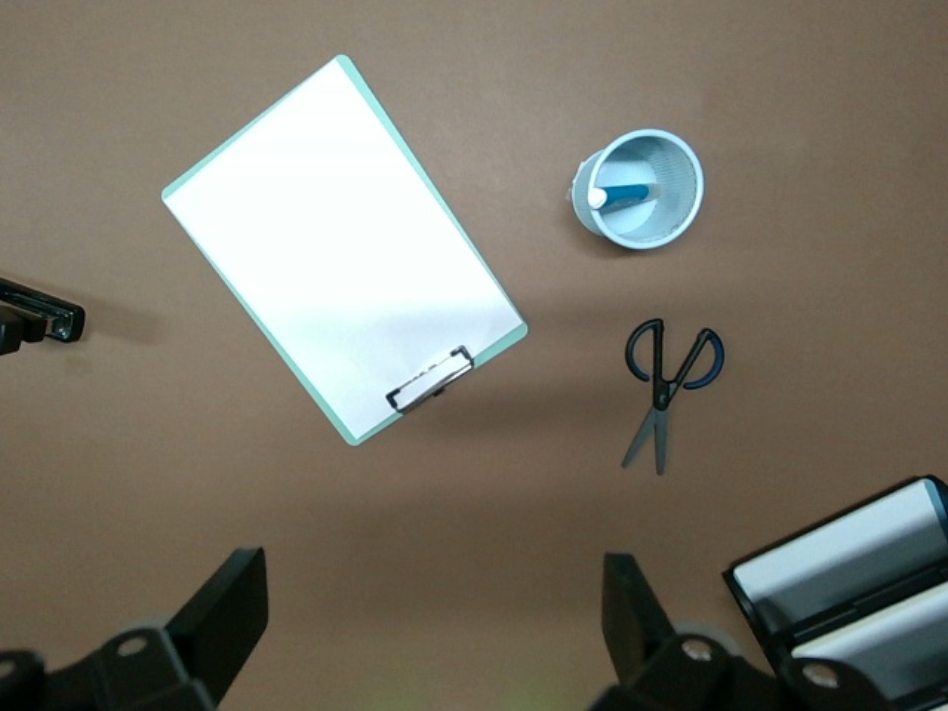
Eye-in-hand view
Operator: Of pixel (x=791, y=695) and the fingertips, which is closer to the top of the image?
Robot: The fingertips are nearer the top of the image than pixel (x=791, y=695).
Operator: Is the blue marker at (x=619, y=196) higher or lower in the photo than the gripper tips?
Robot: The blue marker at (x=619, y=196) is higher in the photo.
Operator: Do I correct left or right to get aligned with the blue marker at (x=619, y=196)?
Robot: Right, judging by the image.
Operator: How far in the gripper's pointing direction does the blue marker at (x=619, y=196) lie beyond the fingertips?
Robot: It's 34 cm.
